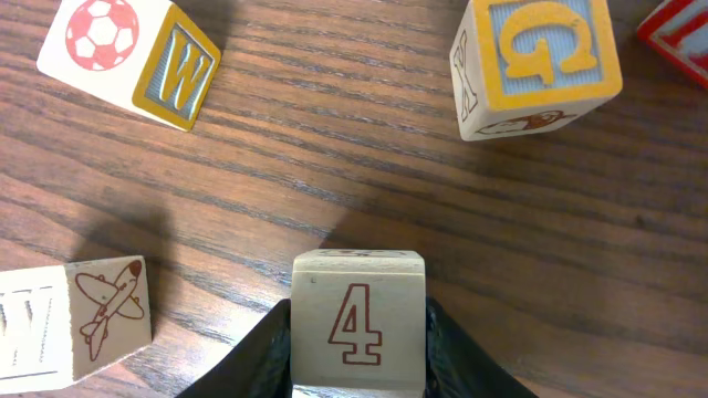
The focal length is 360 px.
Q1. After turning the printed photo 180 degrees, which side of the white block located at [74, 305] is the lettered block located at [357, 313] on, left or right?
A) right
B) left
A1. B

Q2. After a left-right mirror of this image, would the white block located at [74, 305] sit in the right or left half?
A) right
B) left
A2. A

